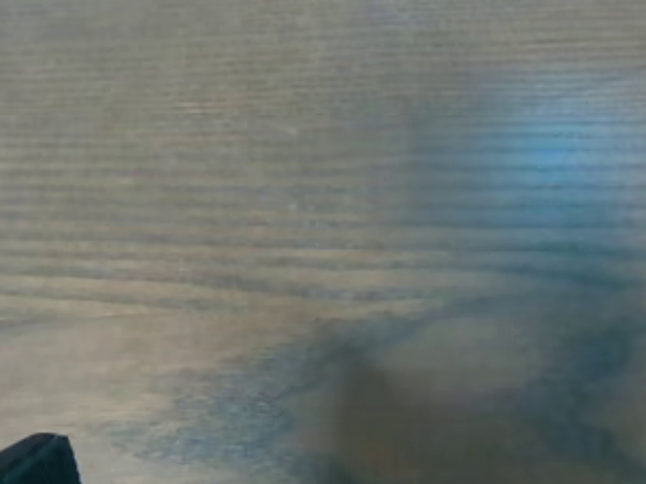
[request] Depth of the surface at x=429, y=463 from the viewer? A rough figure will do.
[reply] 192 mm.
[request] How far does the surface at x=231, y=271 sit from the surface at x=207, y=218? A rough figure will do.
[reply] 22 mm.
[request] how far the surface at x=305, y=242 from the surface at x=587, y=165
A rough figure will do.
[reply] 96 mm.
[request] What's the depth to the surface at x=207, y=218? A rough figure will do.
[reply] 236 mm.
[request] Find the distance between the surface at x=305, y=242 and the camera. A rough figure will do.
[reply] 227 mm.
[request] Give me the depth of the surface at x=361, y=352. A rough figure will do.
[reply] 208 mm.
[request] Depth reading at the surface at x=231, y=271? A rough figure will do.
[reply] 227 mm.
